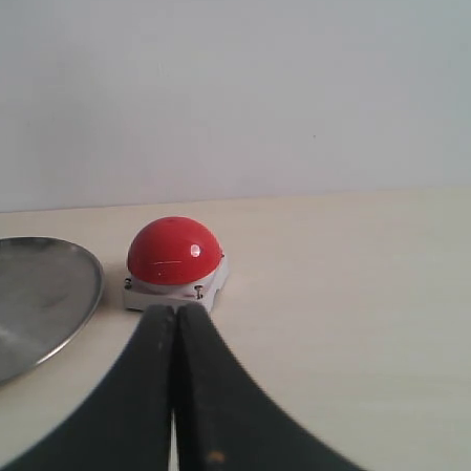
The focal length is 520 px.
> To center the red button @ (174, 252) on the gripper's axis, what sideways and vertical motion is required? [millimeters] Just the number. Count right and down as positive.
[6, 136]
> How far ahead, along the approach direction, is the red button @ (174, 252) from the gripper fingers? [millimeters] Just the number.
317
